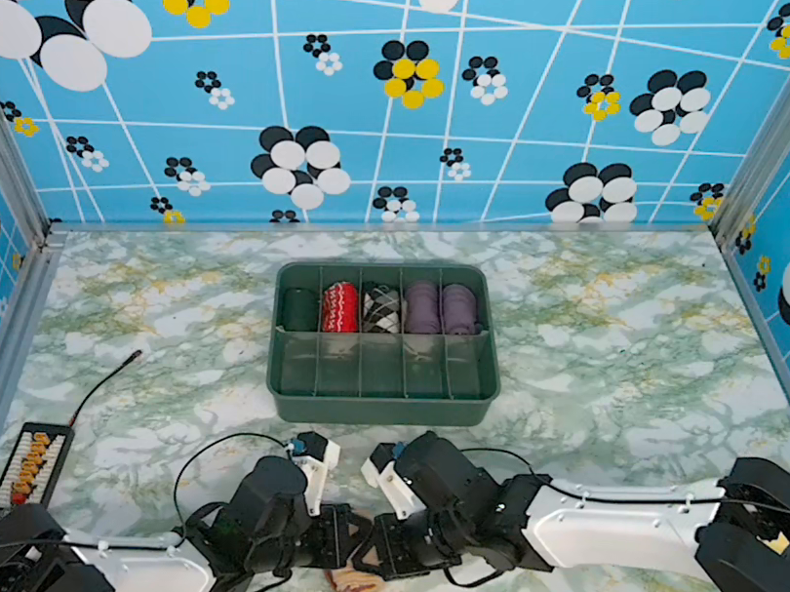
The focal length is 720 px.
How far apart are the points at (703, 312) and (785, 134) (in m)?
0.290
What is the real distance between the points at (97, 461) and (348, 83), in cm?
64.3
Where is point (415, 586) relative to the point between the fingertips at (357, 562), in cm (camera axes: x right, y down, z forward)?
7.0, 3.0, 0.2
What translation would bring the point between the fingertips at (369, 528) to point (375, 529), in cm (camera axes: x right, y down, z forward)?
0.3, -3.0, -9.4
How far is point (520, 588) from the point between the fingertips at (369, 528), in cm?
19.1
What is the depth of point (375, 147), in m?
1.155
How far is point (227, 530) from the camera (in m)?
0.705
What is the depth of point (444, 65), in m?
1.031
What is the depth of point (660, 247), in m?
1.201
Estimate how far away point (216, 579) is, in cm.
64.5
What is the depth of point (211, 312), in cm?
111.6
